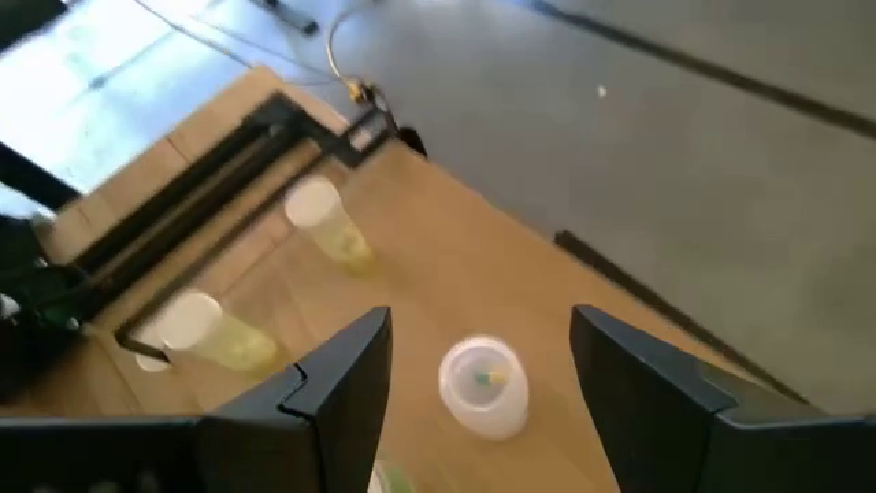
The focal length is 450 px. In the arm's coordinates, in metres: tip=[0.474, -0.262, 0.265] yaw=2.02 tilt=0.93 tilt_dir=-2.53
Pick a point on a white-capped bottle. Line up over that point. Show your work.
White-capped bottle: at (482, 384)
Going straight down, the gripper lands at: (522, 417)
Gap right in the image: about -0.019 m
Gap up in the image: about 0.016 m
Image right, in the arm's axes = (cos(yaw), sin(yaw)) = (cos(2.02), sin(2.02)) = (-0.434, 0.901)
Image up, in the arm's axes = (-sin(yaw), cos(yaw)) = (-0.901, -0.434)
Move = gap right * image right + gap up * image up = -0.019 * (-0.434, 0.901) + 0.016 * (-0.901, -0.434) = (-0.006, -0.024) m
New position = tip + move = (0.474, -0.262) + (-0.006, -0.024) = (0.468, -0.286) m
Length of the move = sqrt((-0.006)^2 + (-0.024)^2) = 0.025 m
Already lined up (within 0.02 m)? 0.025 >= 0.02, so no
